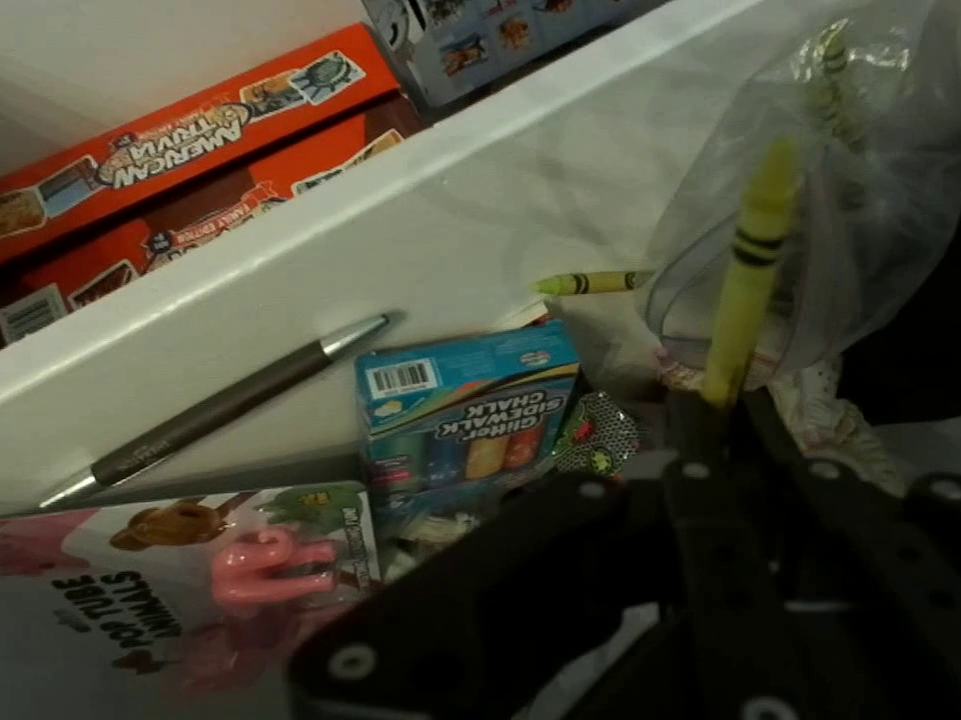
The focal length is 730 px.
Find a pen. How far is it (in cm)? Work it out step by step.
Location: (288, 371)
Opposite edges: (45, 508), (384, 316)
Size in pixels = √((384 − 45)² + (508 − 316)²) = 390 px
True size ≈ 13.7 cm
Distance from the camera = focal length × true size ÷ size in pixels = 730 × 13.7 ÷ 390 = 25.6 cm
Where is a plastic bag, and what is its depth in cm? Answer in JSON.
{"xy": [853, 91], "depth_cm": 28.1}
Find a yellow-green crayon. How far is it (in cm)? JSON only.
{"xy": [747, 303], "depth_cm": 13.8}
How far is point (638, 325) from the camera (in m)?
0.362
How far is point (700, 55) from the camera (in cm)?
25.1
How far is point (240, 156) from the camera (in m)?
0.427
